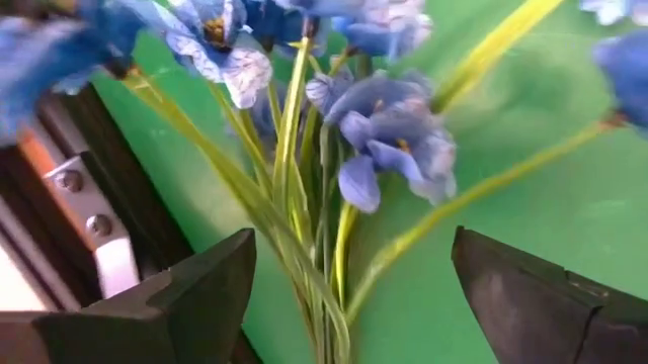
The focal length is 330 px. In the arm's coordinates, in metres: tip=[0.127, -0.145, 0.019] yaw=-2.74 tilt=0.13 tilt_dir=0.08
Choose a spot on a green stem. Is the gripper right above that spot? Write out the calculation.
Green stem: pixel (550, 155)
Spot straight below the gripper: (359, 222)
Offset right in the image ~ 0.067 m
Offset up in the image ~ 0.026 m
Image right, in the arm's axes = (cos(yaw), sin(yaw)) = (cos(-2.74), sin(-2.74)) = (-0.920, -0.391)
Image up, in the arm's axes = (-sin(yaw), cos(yaw)) = (0.391, -0.920)
Move = offset right * image right + offset up * image up = 0.067 * (-0.920, -0.391) + 0.026 * (0.391, -0.920) = (-0.051, -0.050) m
New position = tip + move = (0.127, -0.145) + (-0.051, -0.050) = (0.076, -0.195) m
Length of the move = sqrt((-0.051)**2 + (-0.050)**2) = 0.071 m
Lined up (within 0.02 m)? 0.071 >= 0.02, so no
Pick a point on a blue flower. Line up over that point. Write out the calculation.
Blue flower: pixel (200, 28)
Spot straight below the gripper: (359, 222)
Offset right in the image ~ -0.043 m
Offset up in the image ~ 0.066 m
Image right, in the arm's axes = (cos(yaw), sin(yaw)) = (cos(-2.74), sin(-2.74)) = (-0.920, -0.391)
Image up, in the arm's axes = (-sin(yaw), cos(yaw)) = (0.391, -0.920)
Move = offset right * image right + offset up * image up = -0.043 * (-0.920, -0.391) + 0.066 * (0.391, -0.920) = (0.065, -0.044) m
New position = tip + move = (0.127, -0.145) + (0.065, -0.044) = (0.192, -0.189) m
Length of the move = sqrt(0.065**2 + (-0.044)**2) = 0.078 m
Lined up before the move (within 0.02 m)? 0.078 >= 0.02, so no
